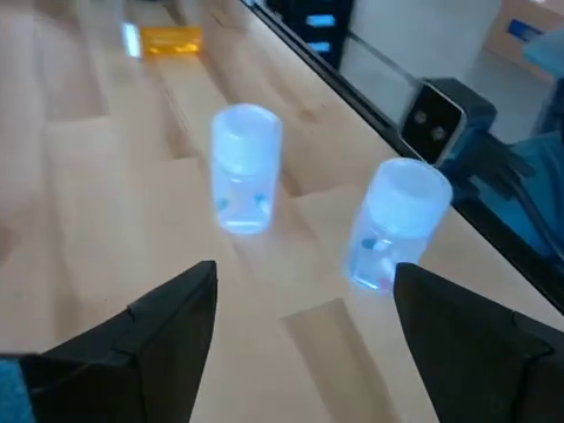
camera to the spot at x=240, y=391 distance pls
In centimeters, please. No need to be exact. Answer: 15
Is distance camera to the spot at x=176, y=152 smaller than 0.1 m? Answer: nope
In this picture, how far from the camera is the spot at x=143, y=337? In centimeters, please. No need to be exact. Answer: 6
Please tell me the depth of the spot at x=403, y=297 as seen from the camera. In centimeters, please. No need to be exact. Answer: 10
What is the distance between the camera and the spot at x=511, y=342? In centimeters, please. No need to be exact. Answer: 6
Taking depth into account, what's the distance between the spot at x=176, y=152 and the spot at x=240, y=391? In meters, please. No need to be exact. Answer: 0.16
